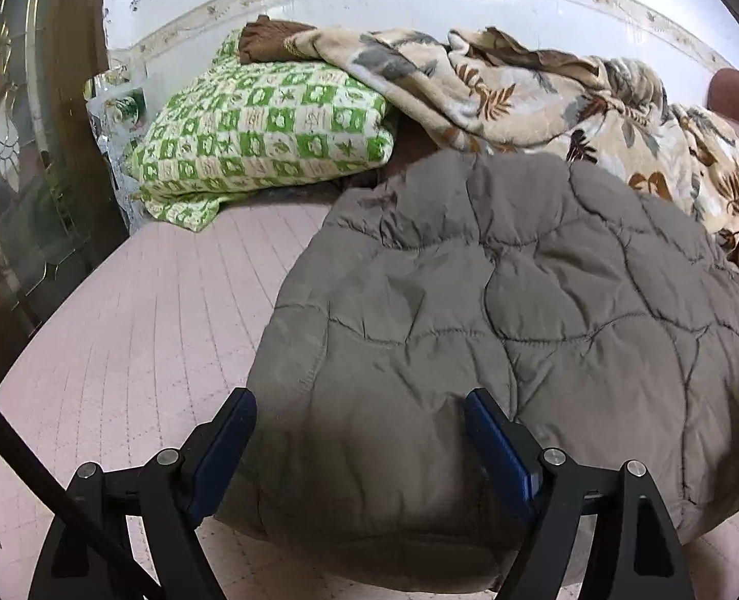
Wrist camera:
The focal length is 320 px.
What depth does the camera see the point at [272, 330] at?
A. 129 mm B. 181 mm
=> B
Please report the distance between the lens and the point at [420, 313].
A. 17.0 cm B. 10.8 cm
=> A
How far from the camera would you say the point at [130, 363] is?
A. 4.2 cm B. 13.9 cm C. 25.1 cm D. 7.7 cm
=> C
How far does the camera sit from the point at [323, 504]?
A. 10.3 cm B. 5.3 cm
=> A
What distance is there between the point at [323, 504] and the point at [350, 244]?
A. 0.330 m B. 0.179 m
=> B
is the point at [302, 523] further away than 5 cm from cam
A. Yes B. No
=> A
